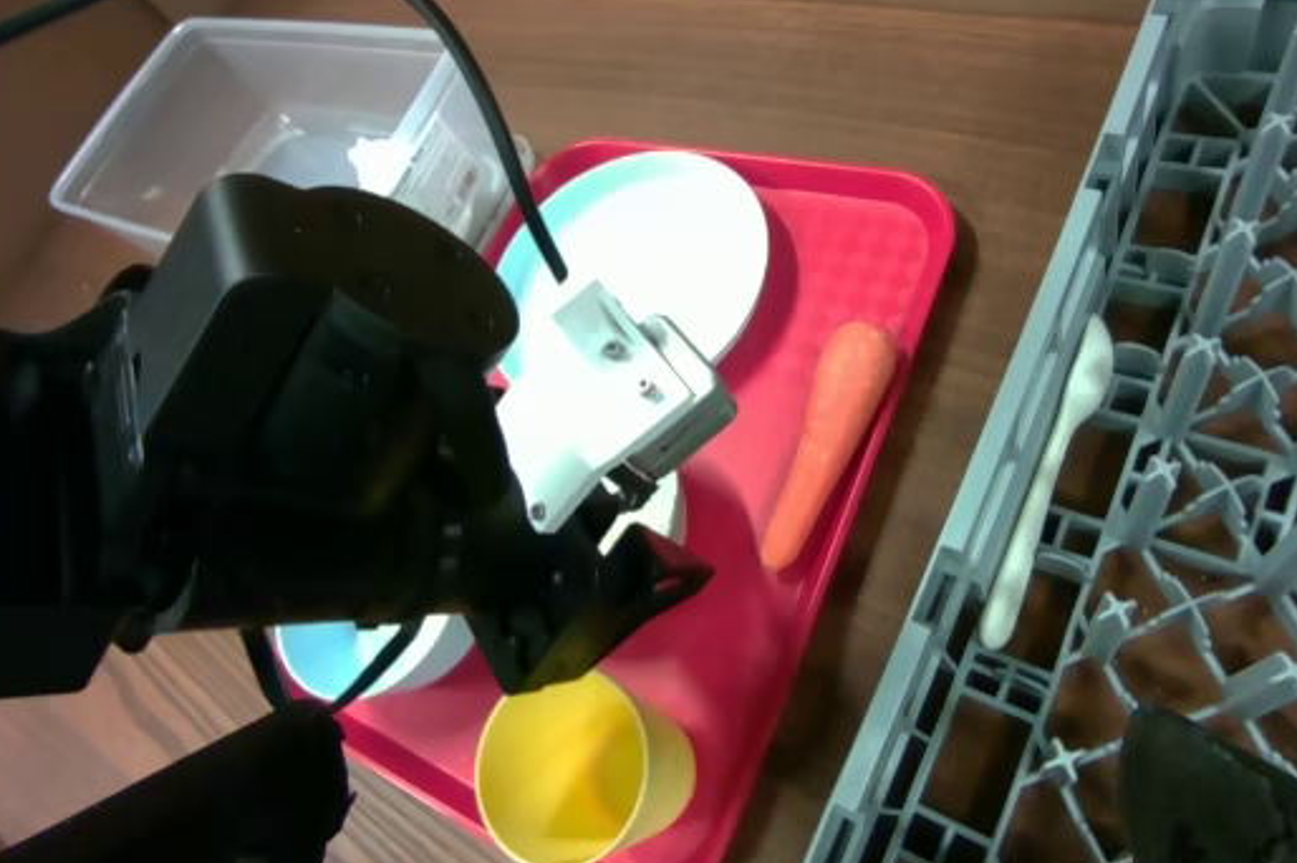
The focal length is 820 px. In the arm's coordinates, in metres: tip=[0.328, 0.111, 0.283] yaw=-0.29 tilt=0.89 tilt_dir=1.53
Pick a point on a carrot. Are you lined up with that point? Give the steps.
Carrot: pixel (856, 357)
Spot straight below the gripper: (920, 797)
Error right in the image ≈ -0.013 m
Error up in the image ≈ 0.198 m
Image right, in the arm's axes = (cos(yaw), sin(yaw)) = (cos(-0.29), sin(-0.29)) = (0.958, -0.286)
Image up, in the arm's axes = (-sin(yaw), cos(yaw)) = (0.286, 0.958)
Move = error right × image right + error up × image up = -0.013 × (0.958, -0.286) + 0.198 × (0.286, 0.958) = (0.044, 0.193) m
Goal = tip + move = (0.328, 0.111) + (0.044, 0.193) = (0.372, 0.304) m
Distance to move = √(0.044² + 0.193²) = 0.198 m
Lined up (within 0.02 m)? 0.198 ≥ 0.02, so no
